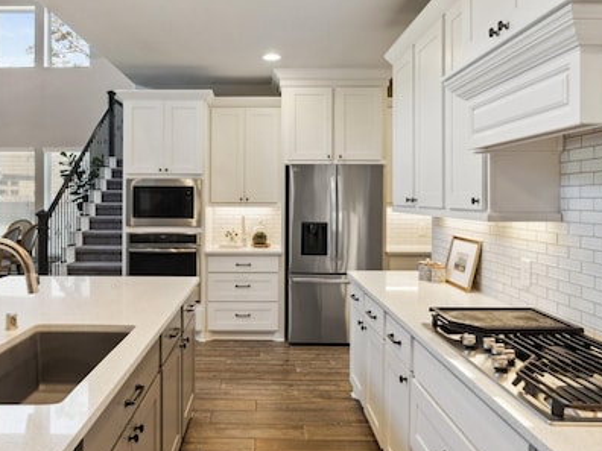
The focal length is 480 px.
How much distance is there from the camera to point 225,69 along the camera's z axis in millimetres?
4928

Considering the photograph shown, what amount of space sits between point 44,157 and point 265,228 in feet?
16.4

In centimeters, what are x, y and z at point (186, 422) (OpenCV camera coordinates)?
(-68, 115, 282)

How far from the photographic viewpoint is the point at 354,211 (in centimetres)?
475

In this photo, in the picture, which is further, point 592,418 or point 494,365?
point 494,365

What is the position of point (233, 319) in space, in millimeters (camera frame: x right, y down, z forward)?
(-705, 955, 4914)

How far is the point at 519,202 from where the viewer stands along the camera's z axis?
2.15 metres

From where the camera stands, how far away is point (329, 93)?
4786 mm

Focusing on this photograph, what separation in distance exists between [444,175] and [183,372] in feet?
5.88

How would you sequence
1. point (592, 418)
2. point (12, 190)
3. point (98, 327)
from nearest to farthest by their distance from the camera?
point (592, 418), point (98, 327), point (12, 190)

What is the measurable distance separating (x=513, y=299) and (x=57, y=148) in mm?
7758

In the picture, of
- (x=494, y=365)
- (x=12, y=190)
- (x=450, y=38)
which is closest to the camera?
(x=494, y=365)

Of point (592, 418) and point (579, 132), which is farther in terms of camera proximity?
point (579, 132)

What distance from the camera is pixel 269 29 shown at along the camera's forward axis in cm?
368

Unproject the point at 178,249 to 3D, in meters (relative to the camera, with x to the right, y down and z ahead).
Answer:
(-1.24, 0.24, 4.76)

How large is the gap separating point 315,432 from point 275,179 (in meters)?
2.72

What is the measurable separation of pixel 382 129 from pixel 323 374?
239cm

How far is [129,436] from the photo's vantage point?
156cm

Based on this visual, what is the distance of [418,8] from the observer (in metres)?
3.35

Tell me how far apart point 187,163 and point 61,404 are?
12.6 feet

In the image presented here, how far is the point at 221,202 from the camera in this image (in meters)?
5.06

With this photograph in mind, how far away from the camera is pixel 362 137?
479cm

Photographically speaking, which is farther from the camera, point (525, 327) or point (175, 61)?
point (175, 61)
